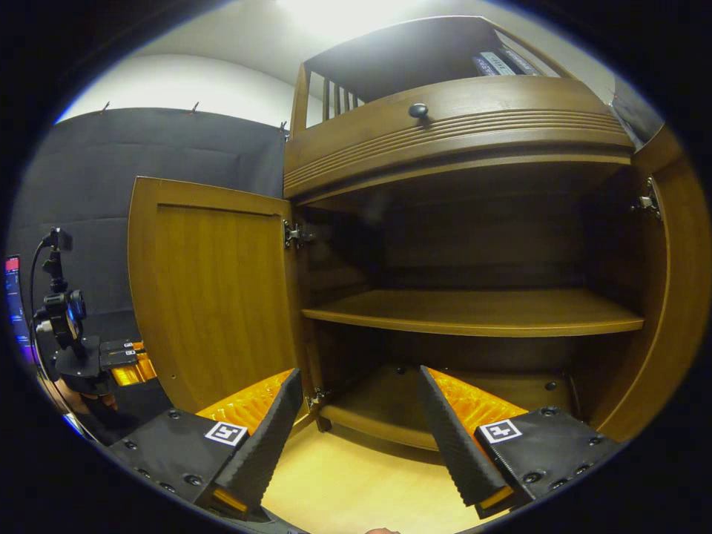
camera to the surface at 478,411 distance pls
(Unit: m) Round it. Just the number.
0.08

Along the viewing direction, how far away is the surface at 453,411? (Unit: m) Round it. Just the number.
0.08

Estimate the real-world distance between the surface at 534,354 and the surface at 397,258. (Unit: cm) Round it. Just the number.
51

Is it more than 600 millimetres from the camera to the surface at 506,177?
Nope

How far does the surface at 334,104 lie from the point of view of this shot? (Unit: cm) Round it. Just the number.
55

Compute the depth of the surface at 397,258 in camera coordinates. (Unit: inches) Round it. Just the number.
26

